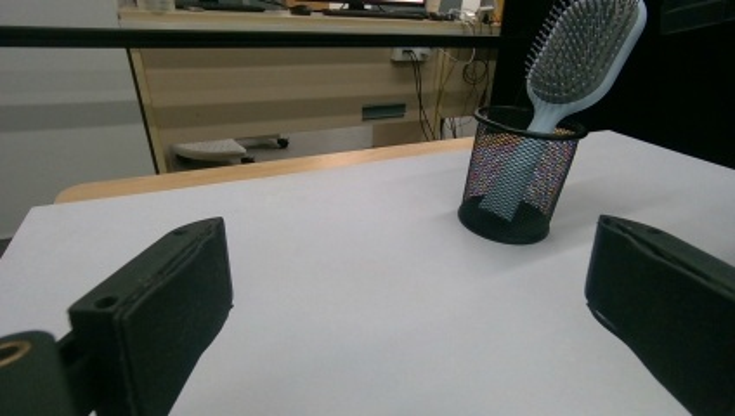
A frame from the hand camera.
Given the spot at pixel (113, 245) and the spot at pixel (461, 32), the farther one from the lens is the spot at pixel (461, 32).
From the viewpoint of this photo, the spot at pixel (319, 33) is 105.9 centimetres away.
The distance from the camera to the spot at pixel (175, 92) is 125.3 centimetres.
